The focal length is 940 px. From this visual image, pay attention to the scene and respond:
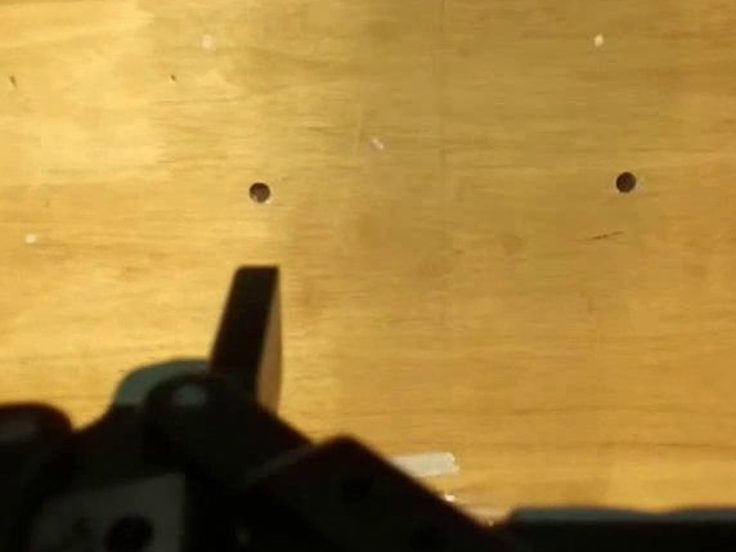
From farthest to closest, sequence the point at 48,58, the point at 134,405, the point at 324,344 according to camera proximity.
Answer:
the point at 324,344
the point at 48,58
the point at 134,405

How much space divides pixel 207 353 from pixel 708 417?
9.52 inches

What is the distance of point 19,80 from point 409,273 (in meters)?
0.190

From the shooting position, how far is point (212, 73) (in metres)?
0.399

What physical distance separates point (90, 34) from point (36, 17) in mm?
23

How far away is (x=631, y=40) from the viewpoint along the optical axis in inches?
15.51

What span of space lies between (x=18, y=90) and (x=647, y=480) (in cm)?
34.7

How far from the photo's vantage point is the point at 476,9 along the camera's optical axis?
0.390 m

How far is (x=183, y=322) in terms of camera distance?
441mm

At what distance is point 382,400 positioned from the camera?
0.456 metres

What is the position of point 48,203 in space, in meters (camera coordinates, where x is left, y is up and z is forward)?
(0.142, 0.032, 0.420)

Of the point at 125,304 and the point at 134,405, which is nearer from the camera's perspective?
the point at 134,405

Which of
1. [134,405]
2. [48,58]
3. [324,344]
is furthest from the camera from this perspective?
[324,344]

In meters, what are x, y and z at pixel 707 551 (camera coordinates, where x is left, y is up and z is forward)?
(-0.033, -0.026, 0.093)

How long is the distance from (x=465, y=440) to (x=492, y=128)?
15.5 cm

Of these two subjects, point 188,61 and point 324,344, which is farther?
point 324,344

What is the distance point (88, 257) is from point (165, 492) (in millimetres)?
334

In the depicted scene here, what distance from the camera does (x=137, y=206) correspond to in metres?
0.421

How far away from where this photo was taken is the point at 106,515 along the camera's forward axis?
0.368ft

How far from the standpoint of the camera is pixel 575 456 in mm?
467

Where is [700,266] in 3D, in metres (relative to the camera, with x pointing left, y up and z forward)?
(-0.152, 0.004, 0.431)

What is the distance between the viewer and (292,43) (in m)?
0.395
